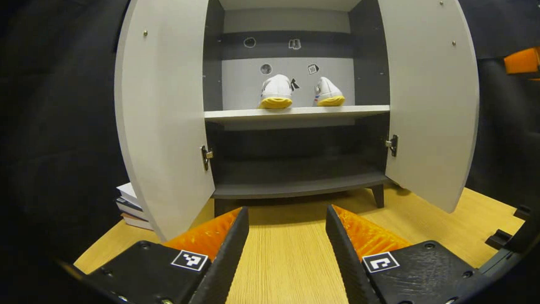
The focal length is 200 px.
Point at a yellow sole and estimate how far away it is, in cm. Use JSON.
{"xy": [273, 103], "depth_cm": 40.1}
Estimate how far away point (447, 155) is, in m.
0.286
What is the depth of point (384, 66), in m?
0.480
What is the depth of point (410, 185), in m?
0.382
